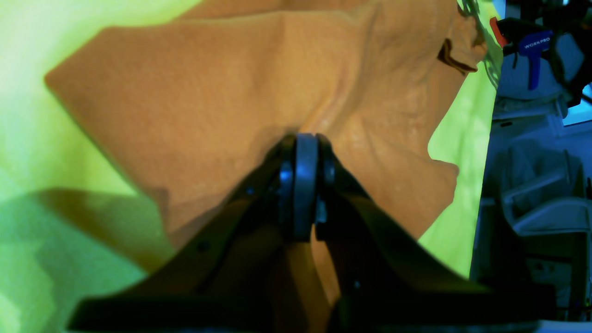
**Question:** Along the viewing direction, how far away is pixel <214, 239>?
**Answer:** Around 2.6 inches.

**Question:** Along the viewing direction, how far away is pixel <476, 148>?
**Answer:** Around 11.7 inches.

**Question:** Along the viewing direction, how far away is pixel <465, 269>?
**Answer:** Around 9.7 inches.

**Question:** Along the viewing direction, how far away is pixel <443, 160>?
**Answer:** Around 9.8 inches.

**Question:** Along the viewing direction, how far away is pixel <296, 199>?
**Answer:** Around 3.9 inches.

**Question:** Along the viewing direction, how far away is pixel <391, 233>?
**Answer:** Around 2.7 inches.

